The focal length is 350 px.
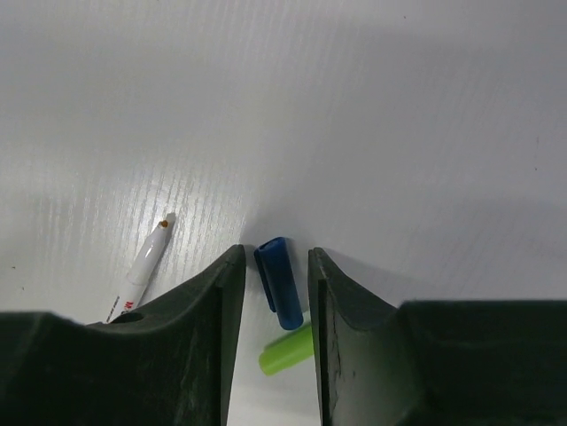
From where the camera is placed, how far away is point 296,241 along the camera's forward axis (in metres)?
0.15

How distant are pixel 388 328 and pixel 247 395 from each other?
0.16 m

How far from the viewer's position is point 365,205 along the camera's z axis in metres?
0.14

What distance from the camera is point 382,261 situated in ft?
0.49

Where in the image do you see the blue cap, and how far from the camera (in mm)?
(280, 288), 148 mm

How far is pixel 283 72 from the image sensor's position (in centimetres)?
12.8

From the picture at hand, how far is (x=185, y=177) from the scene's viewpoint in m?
0.14

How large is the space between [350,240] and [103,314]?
12.0cm

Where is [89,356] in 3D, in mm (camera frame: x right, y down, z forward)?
(-26, 19, 44)

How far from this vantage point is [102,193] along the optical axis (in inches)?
5.65

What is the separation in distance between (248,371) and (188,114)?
0.12m

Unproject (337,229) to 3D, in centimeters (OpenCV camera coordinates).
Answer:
(2.0, 0.8, 14.6)

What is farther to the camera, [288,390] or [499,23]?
[288,390]

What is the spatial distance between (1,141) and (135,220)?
0.06 m

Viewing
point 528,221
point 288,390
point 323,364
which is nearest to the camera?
point 323,364

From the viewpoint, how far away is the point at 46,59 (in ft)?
0.42

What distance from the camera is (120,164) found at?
0.458ft

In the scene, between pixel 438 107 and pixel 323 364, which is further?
pixel 438 107
